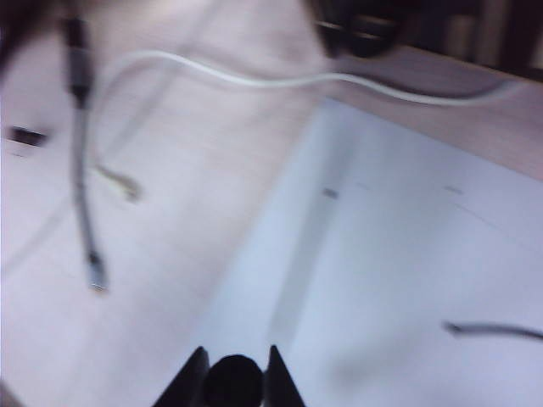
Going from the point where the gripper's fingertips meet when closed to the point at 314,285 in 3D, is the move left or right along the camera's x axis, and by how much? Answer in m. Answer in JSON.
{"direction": "right", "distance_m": 0.034}

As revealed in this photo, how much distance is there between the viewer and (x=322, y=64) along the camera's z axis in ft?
0.940

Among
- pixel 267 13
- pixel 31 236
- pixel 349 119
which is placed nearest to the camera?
pixel 349 119

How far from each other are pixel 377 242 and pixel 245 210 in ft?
0.317

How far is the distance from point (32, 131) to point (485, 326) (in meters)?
0.423

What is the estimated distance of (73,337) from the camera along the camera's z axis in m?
0.315

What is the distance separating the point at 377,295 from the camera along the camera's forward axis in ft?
0.777

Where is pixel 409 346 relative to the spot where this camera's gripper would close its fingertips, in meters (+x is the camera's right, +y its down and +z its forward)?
(0.086, 0.046, 0.129)

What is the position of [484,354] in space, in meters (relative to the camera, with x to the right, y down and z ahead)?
(0.113, 0.083, 0.210)

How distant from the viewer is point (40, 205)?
362mm

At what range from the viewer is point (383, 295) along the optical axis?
23.6cm

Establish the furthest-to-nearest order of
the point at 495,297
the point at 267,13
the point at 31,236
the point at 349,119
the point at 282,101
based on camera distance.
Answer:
the point at 31,236, the point at 267,13, the point at 282,101, the point at 349,119, the point at 495,297

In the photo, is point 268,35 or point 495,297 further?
point 268,35

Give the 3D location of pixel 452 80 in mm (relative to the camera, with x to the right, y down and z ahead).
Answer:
(113, -79, 249)

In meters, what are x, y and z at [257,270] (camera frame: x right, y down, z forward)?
(-0.013, 0.048, 0.269)

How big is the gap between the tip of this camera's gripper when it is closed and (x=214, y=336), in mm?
186

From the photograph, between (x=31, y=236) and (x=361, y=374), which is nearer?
(x=361, y=374)

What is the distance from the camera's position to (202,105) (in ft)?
1.046

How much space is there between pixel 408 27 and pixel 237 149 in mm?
150

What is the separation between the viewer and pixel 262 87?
11.87 inches

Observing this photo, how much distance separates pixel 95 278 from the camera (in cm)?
31.3

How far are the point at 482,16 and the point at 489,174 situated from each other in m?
0.095

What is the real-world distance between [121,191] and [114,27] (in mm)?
171

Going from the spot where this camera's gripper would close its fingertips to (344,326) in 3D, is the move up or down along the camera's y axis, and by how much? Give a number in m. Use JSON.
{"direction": "down", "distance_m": 0.040}

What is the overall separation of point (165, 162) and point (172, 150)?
0.011 m

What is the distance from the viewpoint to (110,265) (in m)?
0.317

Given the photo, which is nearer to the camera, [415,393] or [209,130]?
[415,393]
